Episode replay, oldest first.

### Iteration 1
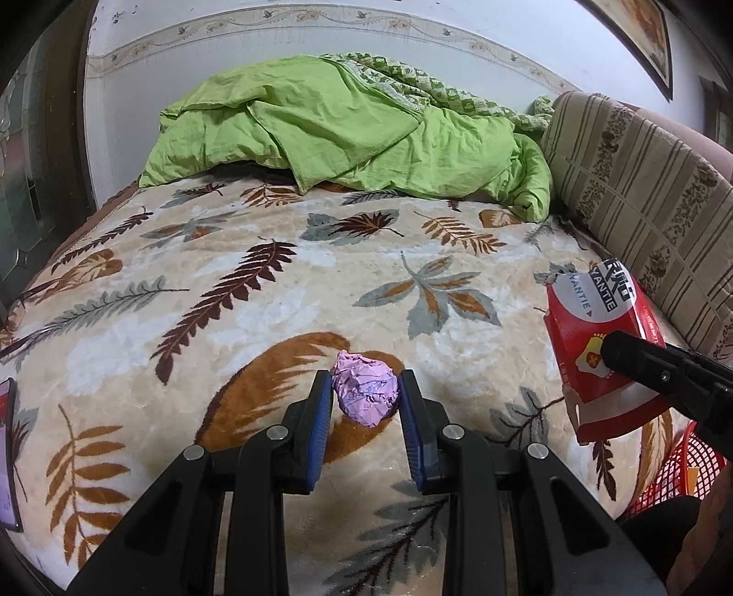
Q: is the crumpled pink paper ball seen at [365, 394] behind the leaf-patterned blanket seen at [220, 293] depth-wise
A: No
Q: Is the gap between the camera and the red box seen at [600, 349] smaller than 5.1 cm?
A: No
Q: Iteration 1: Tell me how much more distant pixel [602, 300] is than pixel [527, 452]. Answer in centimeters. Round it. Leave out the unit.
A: 4

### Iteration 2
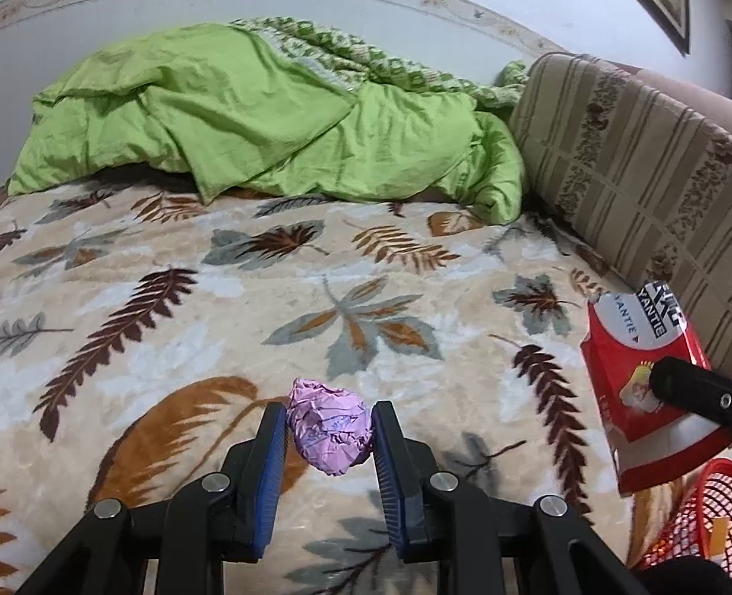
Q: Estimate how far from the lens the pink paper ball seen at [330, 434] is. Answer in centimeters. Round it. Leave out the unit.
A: 10

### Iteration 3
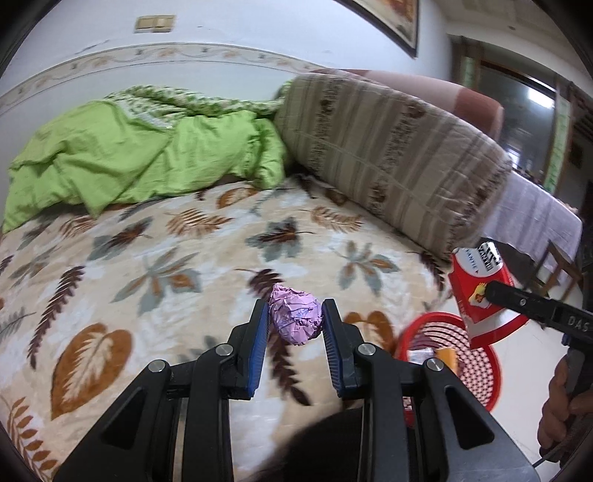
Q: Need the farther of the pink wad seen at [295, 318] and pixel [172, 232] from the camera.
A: pixel [172, 232]
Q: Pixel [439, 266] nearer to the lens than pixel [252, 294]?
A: No
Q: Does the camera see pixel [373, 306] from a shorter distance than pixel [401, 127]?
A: Yes
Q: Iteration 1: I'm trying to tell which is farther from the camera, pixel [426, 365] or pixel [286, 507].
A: pixel [426, 365]
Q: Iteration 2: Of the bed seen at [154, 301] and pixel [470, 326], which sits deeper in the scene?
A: pixel [470, 326]
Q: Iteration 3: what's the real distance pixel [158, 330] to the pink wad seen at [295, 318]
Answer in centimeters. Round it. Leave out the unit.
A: 25
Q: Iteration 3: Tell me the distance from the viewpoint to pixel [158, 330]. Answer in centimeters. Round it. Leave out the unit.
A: 25
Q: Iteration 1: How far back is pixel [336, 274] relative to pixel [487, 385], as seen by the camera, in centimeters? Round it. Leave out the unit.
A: 10
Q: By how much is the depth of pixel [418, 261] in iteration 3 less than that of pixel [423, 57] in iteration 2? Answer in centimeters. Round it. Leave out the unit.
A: 43
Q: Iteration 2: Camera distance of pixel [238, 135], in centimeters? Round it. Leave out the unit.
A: 53
